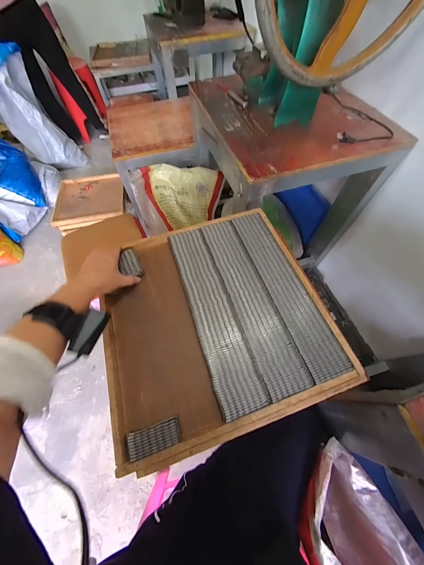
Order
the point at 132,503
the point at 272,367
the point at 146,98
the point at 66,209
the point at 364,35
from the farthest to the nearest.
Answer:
the point at 146,98 > the point at 66,209 > the point at 132,503 > the point at 364,35 > the point at 272,367

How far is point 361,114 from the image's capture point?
628 millimetres

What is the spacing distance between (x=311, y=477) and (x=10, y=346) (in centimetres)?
57.6

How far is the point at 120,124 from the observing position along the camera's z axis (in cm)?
109.0

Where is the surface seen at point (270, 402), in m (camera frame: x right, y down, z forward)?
(0.091, 0.188, 0.326)

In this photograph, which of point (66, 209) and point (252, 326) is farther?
point (66, 209)

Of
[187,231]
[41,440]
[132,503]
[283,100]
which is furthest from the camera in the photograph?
[41,440]

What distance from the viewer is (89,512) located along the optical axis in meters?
0.758

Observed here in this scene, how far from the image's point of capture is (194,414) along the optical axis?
344 millimetres

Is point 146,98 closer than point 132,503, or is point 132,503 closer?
point 132,503

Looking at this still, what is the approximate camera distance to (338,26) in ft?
1.331

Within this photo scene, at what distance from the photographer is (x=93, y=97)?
5.660 ft

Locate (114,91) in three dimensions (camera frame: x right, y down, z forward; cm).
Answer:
(-95.1, -185.6, 202.4)

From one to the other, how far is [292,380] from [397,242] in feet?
2.404

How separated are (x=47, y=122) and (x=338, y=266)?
2.250m

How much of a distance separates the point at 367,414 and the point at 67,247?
965mm

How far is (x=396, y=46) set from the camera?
0.574m

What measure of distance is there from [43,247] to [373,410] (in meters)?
1.832

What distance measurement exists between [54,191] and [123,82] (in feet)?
4.695

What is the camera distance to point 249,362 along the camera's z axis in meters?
0.354

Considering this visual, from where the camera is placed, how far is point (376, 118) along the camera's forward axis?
63.3cm

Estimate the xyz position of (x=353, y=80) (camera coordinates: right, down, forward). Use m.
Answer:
(0.473, -0.676, 0.698)

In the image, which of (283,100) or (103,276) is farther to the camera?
(283,100)
